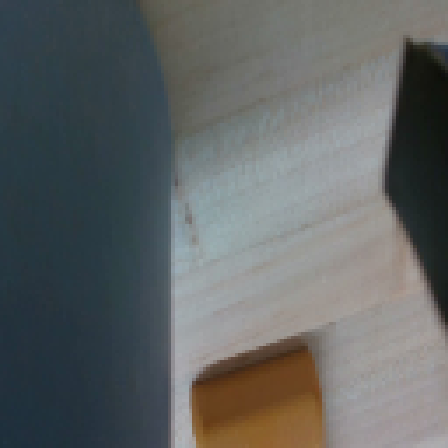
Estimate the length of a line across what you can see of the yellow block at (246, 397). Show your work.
Real size ≈ 4.4 cm
Edge pixels: (194, 397), (320, 397)
Apparent size = 320 − 194 = 126 px
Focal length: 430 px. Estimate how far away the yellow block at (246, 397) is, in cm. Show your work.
Distance from the camera = focal length × real size ÷ apparent size = 430 × 4.4 ÷ 126 = 15.0 cm
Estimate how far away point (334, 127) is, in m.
0.121
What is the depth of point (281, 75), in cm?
11.2
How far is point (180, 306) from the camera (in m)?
0.140
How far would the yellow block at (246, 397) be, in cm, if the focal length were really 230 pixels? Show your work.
Distance from the camera = focal length × real size ÷ apparent size = 230 × 4.4 ÷ 126 = 8.0 cm
